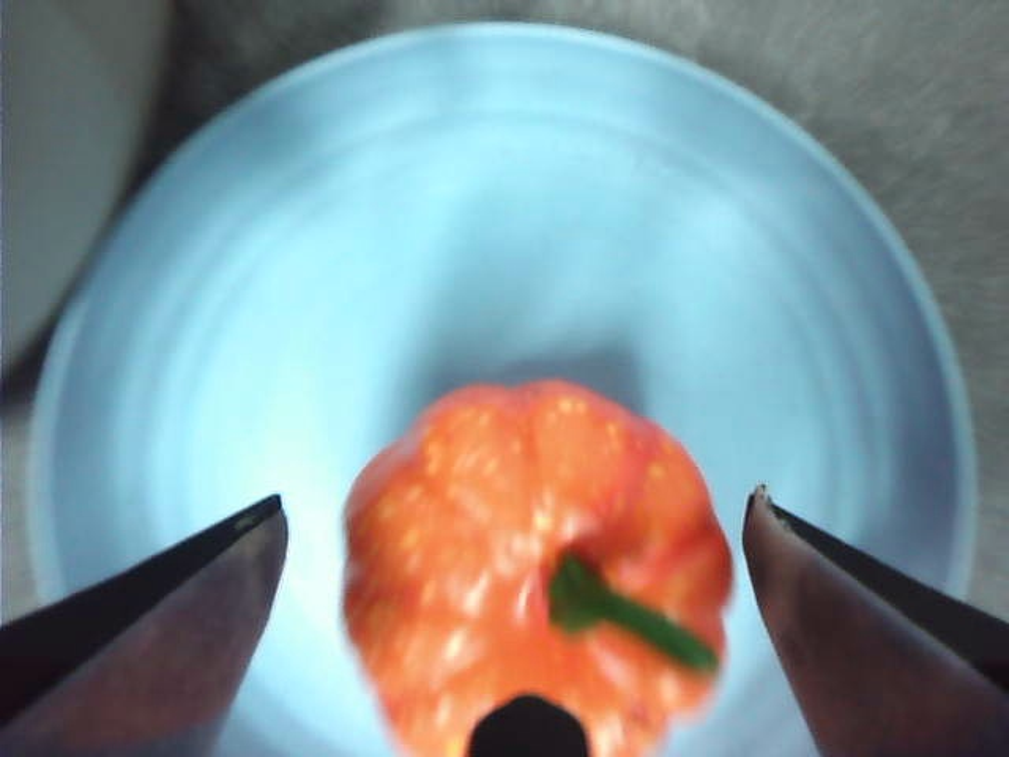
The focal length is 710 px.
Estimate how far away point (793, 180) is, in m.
0.161
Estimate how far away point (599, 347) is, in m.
0.179
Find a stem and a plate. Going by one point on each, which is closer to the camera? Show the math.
Stem: at (584, 600), depth ≈ 11.7 cm
Plate: at (443, 208), depth ≈ 17.6 cm
Depths: 11.7 < 17.6
Closer: stem
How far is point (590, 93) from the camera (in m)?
0.162
